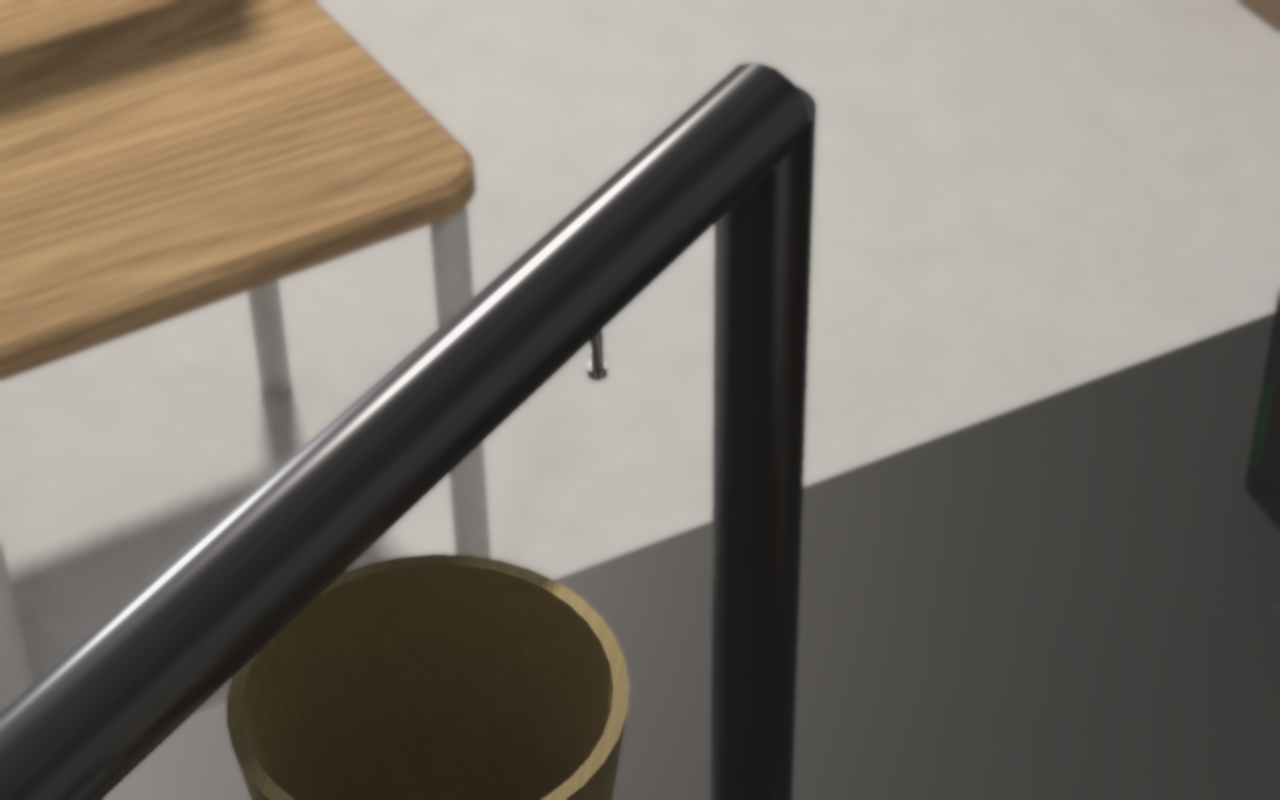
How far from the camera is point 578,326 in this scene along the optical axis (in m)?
0.56

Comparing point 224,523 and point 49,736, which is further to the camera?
point 224,523

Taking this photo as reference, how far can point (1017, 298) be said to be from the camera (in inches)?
99.71

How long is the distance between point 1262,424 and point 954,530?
0.12 meters

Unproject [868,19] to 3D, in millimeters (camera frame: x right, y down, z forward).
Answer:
(249, -414, 2915)

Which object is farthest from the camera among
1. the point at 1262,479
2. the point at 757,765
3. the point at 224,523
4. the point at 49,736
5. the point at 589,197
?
the point at 1262,479

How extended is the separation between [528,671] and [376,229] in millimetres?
1360

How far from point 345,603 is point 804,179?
0.550ft

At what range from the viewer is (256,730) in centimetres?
50.8

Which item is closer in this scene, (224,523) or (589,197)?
(224,523)

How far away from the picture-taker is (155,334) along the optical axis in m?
2.51

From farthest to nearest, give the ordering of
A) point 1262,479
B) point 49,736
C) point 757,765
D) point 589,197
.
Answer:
point 1262,479, point 757,765, point 589,197, point 49,736

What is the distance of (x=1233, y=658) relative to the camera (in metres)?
0.91

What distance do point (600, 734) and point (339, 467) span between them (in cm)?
7.2

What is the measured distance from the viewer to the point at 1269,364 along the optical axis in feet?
3.09

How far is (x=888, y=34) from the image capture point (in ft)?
9.49

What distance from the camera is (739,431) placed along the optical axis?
0.67m

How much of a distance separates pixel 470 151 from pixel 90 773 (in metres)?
2.29

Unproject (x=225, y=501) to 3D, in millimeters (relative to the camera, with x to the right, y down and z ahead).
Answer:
(-360, 88, 2327)

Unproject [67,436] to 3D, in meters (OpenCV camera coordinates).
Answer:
(-0.512, 0.033, 2.396)

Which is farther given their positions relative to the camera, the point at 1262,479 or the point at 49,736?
the point at 1262,479

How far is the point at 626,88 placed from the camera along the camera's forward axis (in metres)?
2.82

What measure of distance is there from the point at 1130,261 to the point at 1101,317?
9.5 cm
